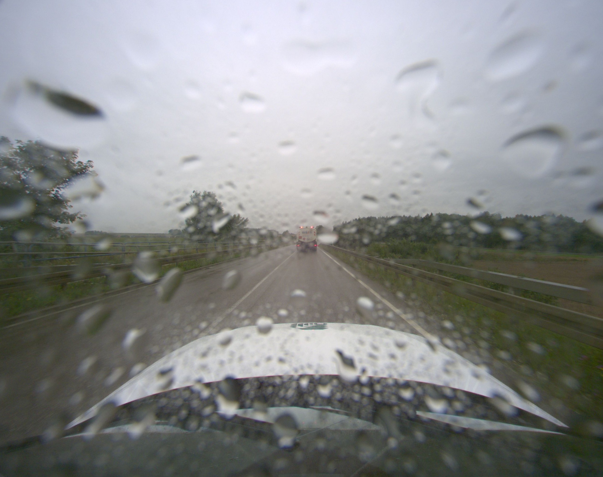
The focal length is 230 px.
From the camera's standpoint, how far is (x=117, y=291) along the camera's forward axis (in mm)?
6713

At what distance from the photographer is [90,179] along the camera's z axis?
12107 millimetres

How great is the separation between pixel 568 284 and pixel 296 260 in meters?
65.6

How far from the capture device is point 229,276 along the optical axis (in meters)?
9.29

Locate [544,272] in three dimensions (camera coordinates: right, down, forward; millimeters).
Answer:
(73859, 10679, 69896)

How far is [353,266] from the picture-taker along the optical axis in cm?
1265

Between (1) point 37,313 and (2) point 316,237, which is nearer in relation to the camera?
(1) point 37,313

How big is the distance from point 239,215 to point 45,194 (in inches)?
1060

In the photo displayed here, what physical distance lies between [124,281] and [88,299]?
162 cm

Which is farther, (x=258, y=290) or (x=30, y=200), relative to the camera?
(x=30, y=200)

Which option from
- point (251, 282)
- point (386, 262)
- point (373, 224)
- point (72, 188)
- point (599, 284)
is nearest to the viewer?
point (251, 282)

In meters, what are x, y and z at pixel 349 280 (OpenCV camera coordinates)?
(1.56, 1.55, 8.12)

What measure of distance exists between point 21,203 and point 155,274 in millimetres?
8141

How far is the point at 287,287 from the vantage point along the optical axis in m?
7.13

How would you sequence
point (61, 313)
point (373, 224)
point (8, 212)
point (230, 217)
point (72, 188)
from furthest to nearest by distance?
1. point (230, 217)
2. point (373, 224)
3. point (72, 188)
4. point (8, 212)
5. point (61, 313)

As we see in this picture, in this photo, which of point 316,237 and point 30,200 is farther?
point 316,237

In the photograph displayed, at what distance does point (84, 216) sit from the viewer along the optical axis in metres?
12.5

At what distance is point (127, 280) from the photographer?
24.6ft

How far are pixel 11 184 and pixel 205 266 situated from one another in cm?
929

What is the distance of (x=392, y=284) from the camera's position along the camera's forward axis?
23.4 ft

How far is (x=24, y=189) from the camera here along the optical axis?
10184 millimetres

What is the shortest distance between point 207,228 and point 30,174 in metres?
17.2

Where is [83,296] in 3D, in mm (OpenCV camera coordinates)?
(-5732, 1517, 5814)
